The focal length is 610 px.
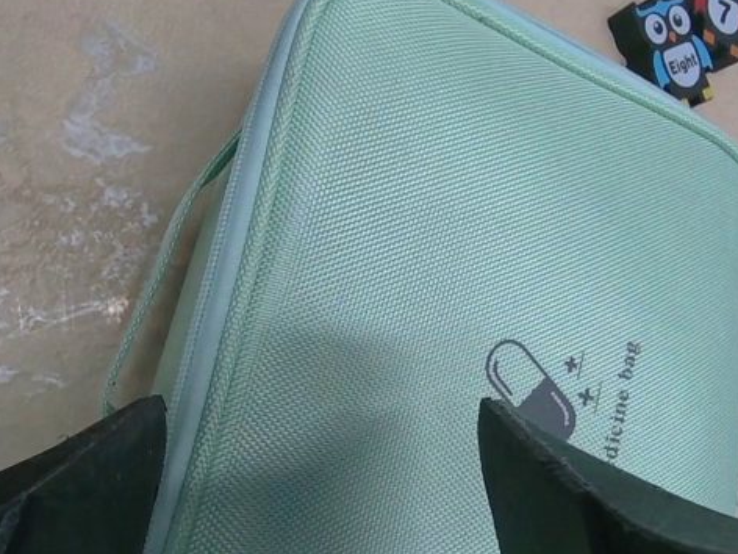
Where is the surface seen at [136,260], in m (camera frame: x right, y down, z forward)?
(-0.091, -0.006, 0.238)

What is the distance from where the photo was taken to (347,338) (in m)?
0.168

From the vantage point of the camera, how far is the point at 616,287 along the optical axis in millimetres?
212

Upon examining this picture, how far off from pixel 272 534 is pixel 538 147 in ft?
0.473

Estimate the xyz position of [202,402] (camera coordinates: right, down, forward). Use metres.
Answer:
(-0.040, 0.030, 0.143)

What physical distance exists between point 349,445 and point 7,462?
134 millimetres

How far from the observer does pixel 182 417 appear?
0.141 meters

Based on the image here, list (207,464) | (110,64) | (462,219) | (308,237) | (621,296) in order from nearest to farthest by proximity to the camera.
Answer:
(207,464) → (308,237) → (462,219) → (621,296) → (110,64)

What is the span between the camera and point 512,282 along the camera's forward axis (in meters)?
0.195

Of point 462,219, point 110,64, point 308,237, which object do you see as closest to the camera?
point 308,237

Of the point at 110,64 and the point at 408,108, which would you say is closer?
the point at 408,108

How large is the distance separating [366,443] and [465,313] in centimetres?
5.0

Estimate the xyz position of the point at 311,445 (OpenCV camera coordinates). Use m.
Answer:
(-0.015, 0.044, 0.158)

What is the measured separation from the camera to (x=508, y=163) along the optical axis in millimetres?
199

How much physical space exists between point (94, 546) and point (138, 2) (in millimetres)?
223

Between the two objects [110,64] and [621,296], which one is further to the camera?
[110,64]

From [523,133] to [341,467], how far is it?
12.0 centimetres

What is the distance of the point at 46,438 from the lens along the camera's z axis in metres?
0.215

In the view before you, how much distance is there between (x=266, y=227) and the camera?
0.159 metres

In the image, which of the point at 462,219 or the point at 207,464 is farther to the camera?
the point at 462,219

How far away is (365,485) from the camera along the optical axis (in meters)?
0.163

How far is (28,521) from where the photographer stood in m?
0.081

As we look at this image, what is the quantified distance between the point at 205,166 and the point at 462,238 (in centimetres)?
12.1
